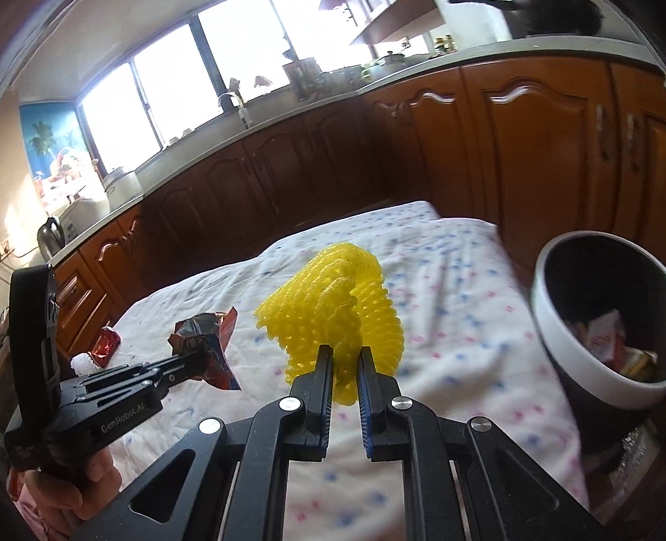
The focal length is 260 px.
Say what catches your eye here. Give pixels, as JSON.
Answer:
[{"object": "windows", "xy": [173, 78]}, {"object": "counter", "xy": [292, 108]}]

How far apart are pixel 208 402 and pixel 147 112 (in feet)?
8.053

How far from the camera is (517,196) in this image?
0.581 meters

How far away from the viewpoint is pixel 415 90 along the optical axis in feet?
2.550

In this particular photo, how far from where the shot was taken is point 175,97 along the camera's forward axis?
1550 mm

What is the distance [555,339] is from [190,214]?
170.0 cm

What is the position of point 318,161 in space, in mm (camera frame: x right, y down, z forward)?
(-89, -640, 1452)

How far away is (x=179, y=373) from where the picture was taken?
15.3 centimetres

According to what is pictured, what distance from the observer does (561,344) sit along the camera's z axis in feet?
0.425

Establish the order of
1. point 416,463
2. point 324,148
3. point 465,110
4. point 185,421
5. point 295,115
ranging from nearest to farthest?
point 416,463, point 185,421, point 465,110, point 295,115, point 324,148

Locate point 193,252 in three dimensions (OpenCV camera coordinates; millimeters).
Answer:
(-902, -128, 1532)

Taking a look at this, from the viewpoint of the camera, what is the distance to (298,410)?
71mm

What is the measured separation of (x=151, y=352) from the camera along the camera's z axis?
0.357 meters

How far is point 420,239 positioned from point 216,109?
2155 millimetres

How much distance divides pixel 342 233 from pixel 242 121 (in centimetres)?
159.0

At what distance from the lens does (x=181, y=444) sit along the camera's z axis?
52mm

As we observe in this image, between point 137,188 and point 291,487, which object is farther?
point 137,188
